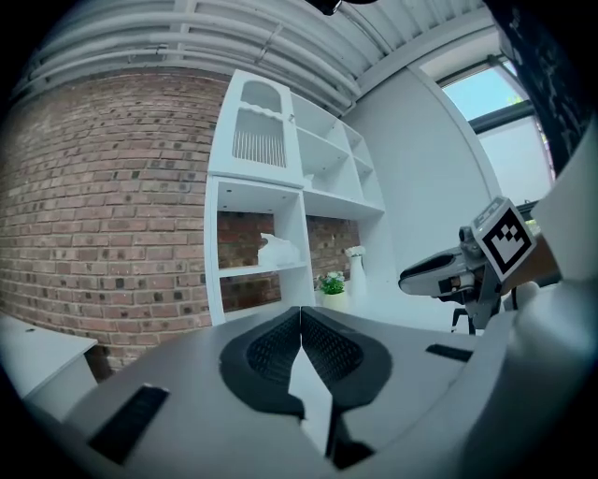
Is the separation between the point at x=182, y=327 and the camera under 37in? yes
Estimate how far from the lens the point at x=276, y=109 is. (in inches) around 18.2in
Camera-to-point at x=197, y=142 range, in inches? around 21.8in
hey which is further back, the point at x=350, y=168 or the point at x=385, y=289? the point at x=385, y=289
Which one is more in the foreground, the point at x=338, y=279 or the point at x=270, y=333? the point at x=270, y=333
